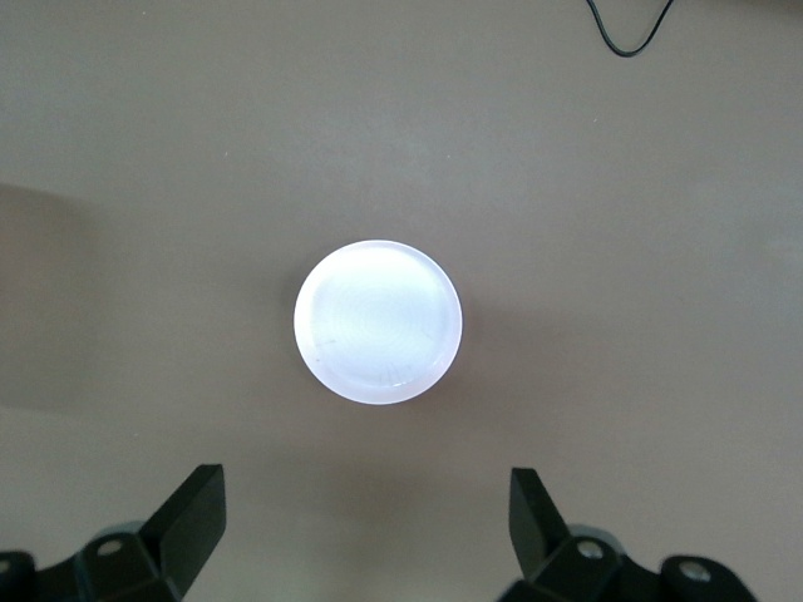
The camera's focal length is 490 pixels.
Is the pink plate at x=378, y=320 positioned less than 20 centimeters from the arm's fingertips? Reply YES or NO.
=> NO.
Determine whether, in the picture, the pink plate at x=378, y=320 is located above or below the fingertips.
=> Above.
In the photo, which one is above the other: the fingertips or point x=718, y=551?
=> The fingertips.
